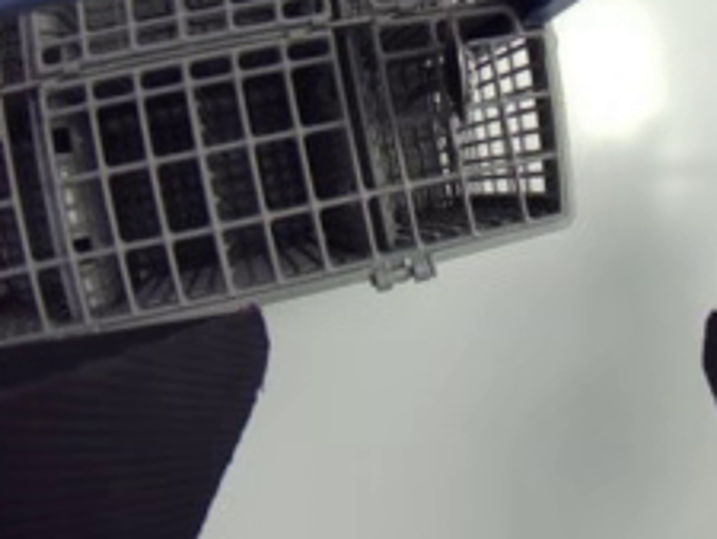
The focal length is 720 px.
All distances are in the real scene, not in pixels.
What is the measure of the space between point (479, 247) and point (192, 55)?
0.101 metres

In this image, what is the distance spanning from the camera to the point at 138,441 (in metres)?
0.077

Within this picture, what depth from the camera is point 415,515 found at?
13.76 inches

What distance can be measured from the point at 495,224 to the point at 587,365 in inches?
6.69

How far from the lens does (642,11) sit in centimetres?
34.3

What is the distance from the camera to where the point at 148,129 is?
19.4 cm

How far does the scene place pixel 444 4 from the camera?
20.3 centimetres

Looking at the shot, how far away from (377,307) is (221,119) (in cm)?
14.8

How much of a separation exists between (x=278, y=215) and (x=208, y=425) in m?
0.116

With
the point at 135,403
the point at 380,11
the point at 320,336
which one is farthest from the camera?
the point at 320,336

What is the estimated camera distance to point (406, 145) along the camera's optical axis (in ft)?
0.686

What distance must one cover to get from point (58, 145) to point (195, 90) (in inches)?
1.74

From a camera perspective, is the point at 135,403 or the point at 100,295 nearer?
the point at 135,403

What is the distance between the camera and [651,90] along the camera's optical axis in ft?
1.144

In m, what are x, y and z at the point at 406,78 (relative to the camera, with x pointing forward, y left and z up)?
(0.210, -0.014, 0.057)

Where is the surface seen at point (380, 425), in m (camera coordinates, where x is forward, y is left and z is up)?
(0.342, -0.009, -0.075)

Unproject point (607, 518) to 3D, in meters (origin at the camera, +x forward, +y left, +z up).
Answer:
(0.369, -0.131, -0.143)

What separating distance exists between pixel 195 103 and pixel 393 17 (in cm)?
6.3

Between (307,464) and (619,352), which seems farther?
(619,352)

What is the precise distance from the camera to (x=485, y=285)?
0.343m

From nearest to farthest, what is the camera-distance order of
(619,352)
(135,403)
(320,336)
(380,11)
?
(135,403) → (380,11) → (320,336) → (619,352)

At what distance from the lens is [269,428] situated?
33.3cm

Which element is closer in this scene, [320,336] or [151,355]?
[151,355]
